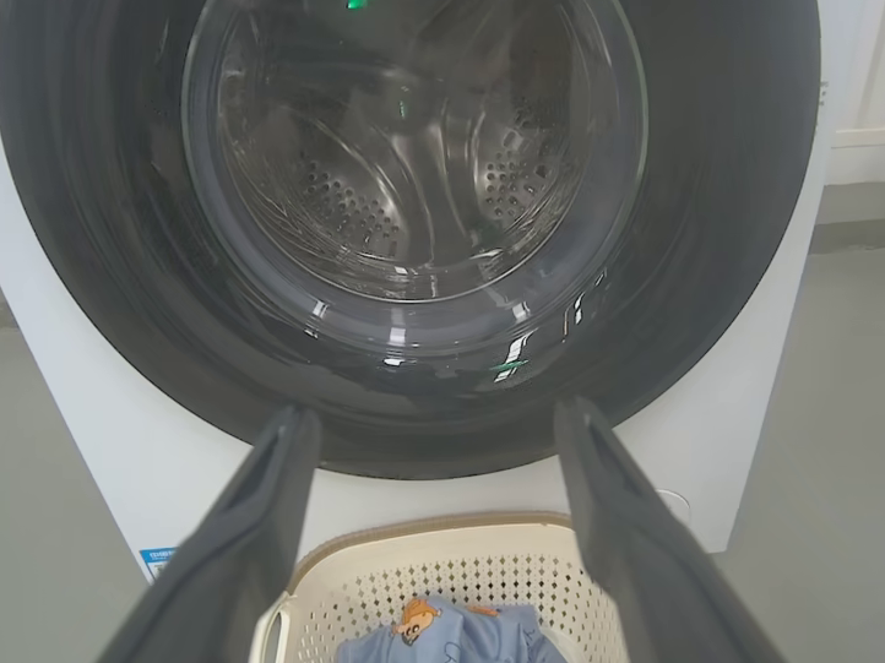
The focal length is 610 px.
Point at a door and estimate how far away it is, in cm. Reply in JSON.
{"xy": [99, 248], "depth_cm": 37.0}
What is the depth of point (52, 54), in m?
0.316
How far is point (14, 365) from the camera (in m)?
1.003
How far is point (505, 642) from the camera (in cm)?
51.4
